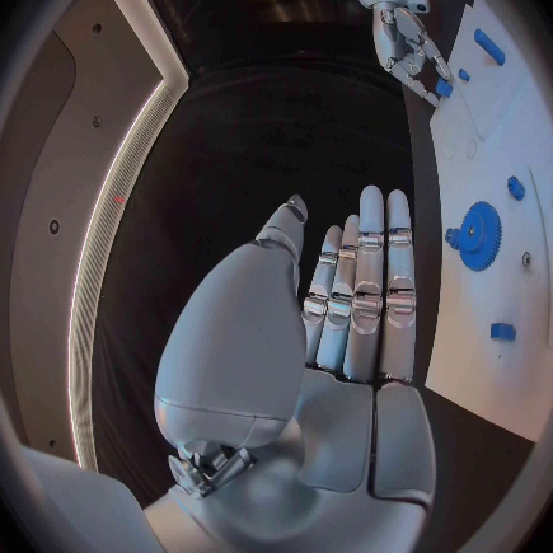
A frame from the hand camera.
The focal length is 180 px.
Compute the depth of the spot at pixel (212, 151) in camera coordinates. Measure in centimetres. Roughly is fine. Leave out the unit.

75

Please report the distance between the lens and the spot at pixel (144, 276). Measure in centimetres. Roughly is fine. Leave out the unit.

74

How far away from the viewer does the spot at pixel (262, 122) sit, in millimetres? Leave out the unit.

706

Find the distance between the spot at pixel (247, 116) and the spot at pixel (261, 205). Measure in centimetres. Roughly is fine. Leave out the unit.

46

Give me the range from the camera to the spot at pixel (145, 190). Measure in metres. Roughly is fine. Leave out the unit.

0.86

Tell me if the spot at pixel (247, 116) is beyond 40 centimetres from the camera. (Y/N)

Y

